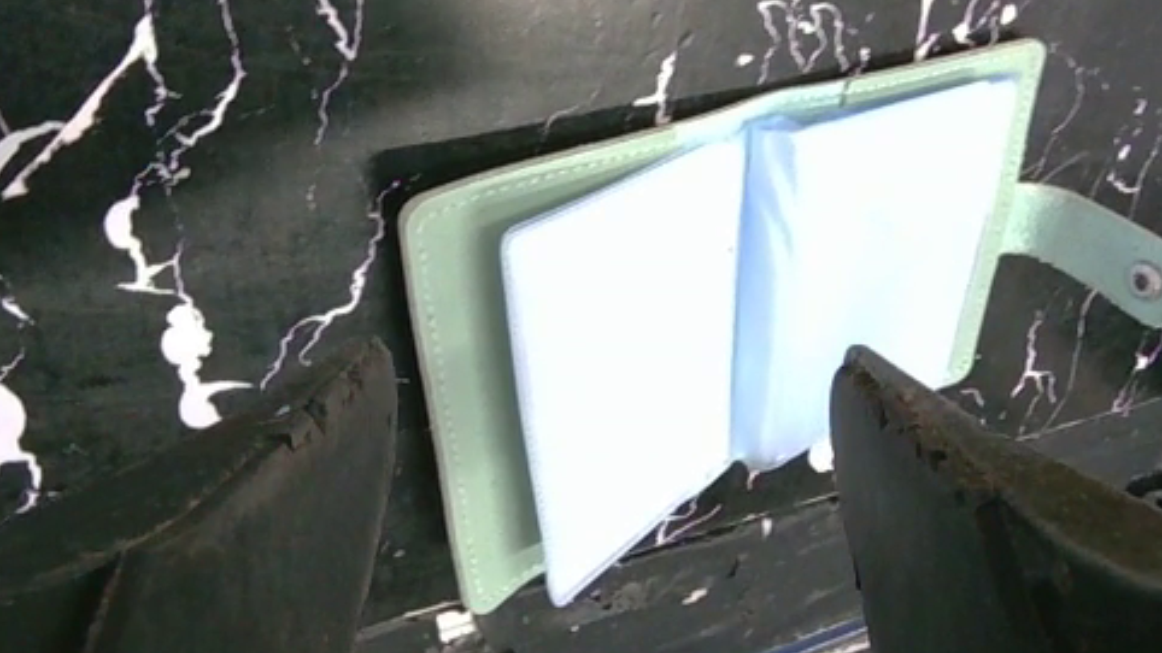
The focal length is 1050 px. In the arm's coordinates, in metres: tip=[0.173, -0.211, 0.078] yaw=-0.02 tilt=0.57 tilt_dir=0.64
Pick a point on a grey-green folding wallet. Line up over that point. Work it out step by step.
Grey-green folding wallet: pixel (647, 271)
Spot straight below the gripper: (478, 195)
Offset right in the picture ~ 0.034 m
Offset up in the picture ~ -0.025 m
Picture right, in the arm's axes = (cos(yaw), sin(yaw)) = (cos(-0.02), sin(-0.02)) = (1.000, -0.020)
Picture up, in the arm's axes = (-sin(yaw), cos(yaw)) = (0.020, 1.000)
Move = offset right * picture right + offset up * picture up = 0.034 * (1.000, -0.020) + (-0.025) * (0.020, 1.000) = (0.034, -0.026) m
Goal = tip + move = (0.173, -0.211) + (0.034, -0.026) = (0.207, -0.237) m
Length of the move = sqrt(0.034**2 + (-0.026)**2) = 0.043 m
Lined up before moving (within 0.02 m)? 0.043 >= 0.02, so no
